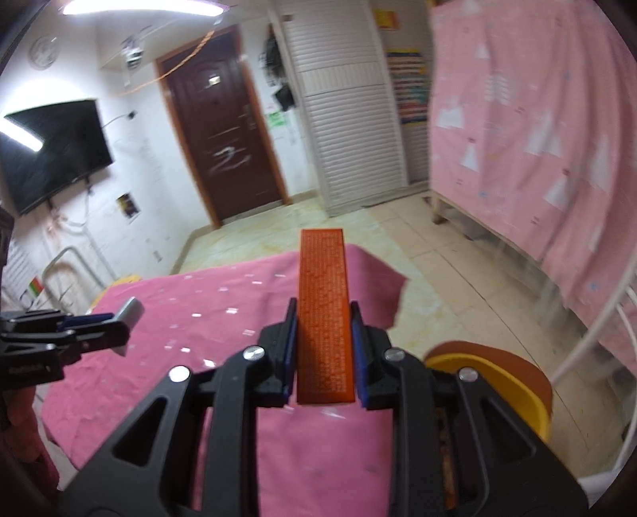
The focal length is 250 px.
[INFO] point x=265, y=299 distance from lens (m): 0.29
[INFO] point x=419, y=227 → point x=265, y=299 length (m): 1.59
[INFO] point x=434, y=317/point x=428, y=165 closer to camera: point x=434, y=317
[INFO] point x=522, y=205 depth (m): 0.82
[INFO] point x=522, y=205 to point x=195, y=203 dist (m): 2.77
[INFO] point x=195, y=203 depth (from camera) (m): 2.36
[INFO] depth at point x=136, y=160 (m): 1.60
[INFO] point x=428, y=165–point x=136, y=160 distance (m): 2.68
